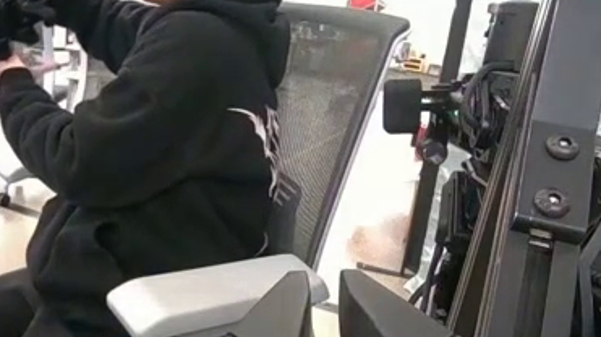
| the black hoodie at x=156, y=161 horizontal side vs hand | left |
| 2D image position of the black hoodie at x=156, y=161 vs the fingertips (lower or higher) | higher |
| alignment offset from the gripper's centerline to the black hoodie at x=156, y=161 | left by 13 cm / down by 8 cm |
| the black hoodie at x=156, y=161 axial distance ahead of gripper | 39 cm |
